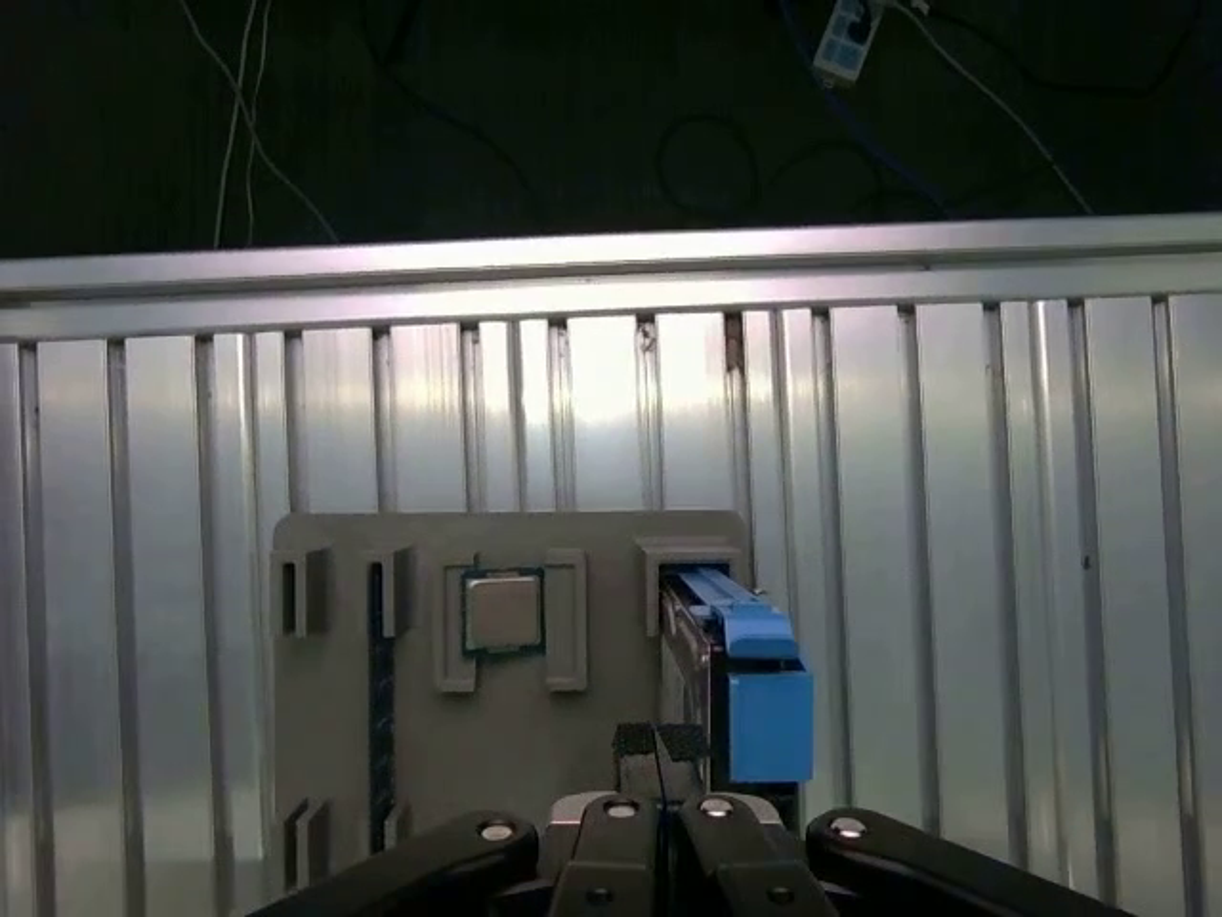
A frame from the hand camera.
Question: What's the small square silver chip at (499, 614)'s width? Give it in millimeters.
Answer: 31 millimeters

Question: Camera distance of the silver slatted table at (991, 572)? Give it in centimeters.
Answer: 34.8 centimeters

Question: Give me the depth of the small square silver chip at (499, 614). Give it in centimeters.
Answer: 32.2 centimeters

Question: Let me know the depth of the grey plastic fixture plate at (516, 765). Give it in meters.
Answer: 0.331 meters

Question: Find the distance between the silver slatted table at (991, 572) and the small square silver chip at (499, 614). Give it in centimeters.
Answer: 22.5 centimeters

